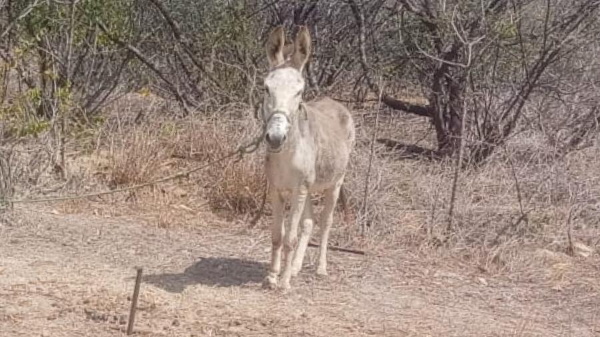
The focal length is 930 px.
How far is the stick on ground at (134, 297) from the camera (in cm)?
536.5
